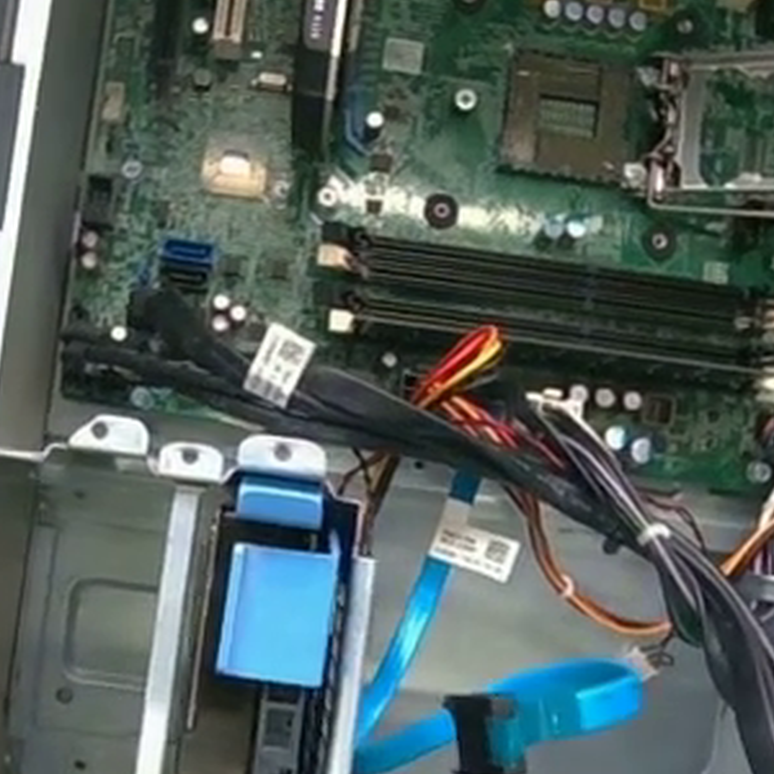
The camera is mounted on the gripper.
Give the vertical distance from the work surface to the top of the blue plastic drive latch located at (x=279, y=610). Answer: 15.5 cm.
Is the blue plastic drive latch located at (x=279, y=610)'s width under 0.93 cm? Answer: No.
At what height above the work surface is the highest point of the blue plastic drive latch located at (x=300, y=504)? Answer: 15.8 cm.
